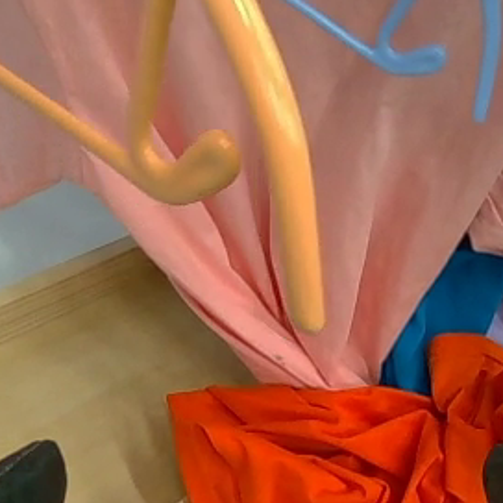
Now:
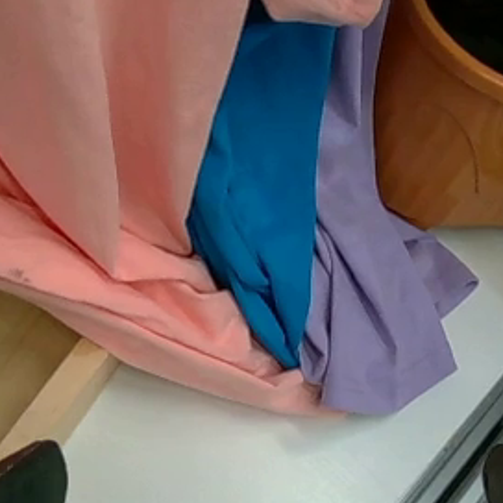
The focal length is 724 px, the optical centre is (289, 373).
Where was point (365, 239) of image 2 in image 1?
out of view
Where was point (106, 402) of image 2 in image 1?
hidden
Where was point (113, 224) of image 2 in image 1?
[339, 350]
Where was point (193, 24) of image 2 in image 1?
[426, 242]
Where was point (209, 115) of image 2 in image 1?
[419, 297]
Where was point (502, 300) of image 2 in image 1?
out of view
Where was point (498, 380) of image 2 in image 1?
out of view
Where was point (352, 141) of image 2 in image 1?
out of view
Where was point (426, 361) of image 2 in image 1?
out of view
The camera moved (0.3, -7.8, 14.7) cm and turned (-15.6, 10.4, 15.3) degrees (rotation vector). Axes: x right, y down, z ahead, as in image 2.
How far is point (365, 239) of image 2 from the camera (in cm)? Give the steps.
In image 1: out of view, so can't triangulate
Depth by eye ≈ 46.8 cm
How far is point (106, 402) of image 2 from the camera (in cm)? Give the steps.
In image 1: hidden, so can't triangulate
Depth by eye ≈ 43.3 cm
